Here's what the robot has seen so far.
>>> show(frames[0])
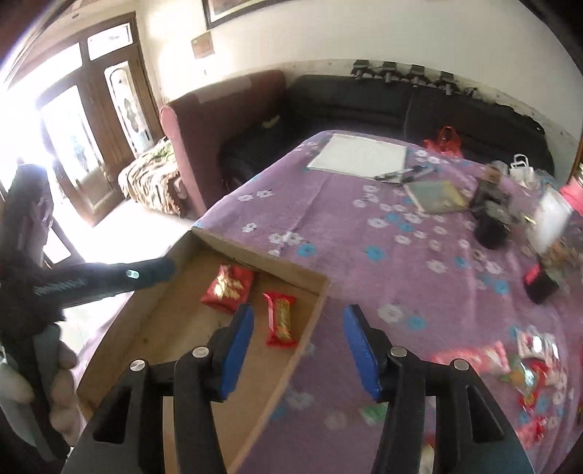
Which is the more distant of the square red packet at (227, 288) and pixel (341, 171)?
My answer is pixel (341, 171).
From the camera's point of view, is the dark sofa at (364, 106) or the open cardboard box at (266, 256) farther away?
The dark sofa, it's more distant.
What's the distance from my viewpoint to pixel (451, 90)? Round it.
I'd say 81cm.
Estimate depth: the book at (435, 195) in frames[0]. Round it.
Depth: 34cm.
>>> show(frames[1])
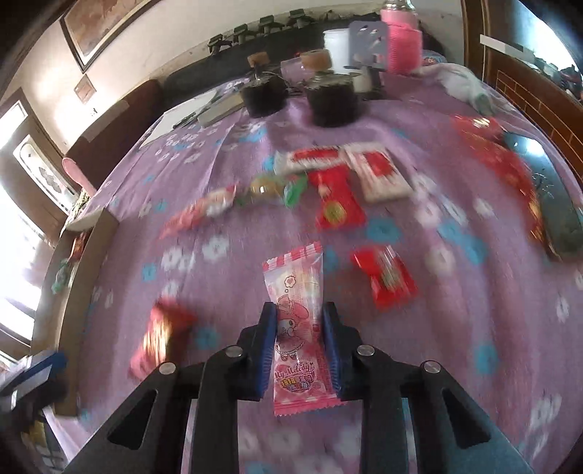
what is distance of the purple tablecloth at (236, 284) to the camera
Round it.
Estimated at 16cm.
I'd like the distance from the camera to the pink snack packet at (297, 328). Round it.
Approximately 11cm.
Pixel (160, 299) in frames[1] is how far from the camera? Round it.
Its depth is about 17cm.
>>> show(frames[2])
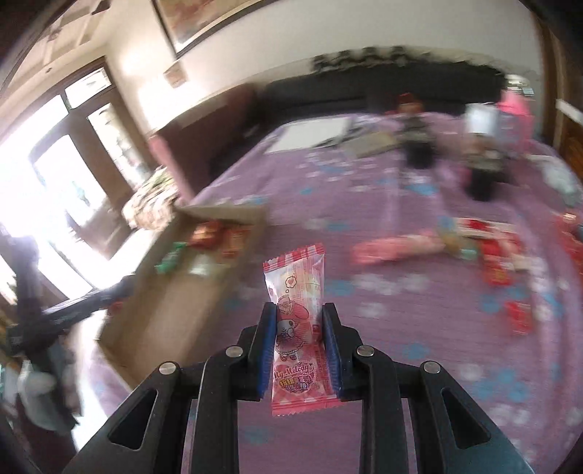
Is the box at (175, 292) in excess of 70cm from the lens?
no
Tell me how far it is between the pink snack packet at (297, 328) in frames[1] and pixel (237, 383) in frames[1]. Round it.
Best guess: 5cm.
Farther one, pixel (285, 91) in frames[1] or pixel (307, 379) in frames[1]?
The farther one is pixel (285, 91) in frames[1].
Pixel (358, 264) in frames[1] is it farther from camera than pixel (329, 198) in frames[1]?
no
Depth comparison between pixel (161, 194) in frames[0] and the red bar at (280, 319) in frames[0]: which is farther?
Pixel (161, 194) in frames[0] is the farther one.
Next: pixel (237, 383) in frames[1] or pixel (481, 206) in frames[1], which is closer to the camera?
Going with pixel (237, 383) in frames[1].
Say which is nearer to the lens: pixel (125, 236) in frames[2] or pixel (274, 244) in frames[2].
Pixel (274, 244) in frames[2] is the nearer one.
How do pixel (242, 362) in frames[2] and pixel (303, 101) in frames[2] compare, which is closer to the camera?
I'd say pixel (242, 362) in frames[2].
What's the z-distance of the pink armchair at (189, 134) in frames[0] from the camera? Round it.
100cm or so.
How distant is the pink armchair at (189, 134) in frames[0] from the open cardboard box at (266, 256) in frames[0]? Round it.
I get 114cm.
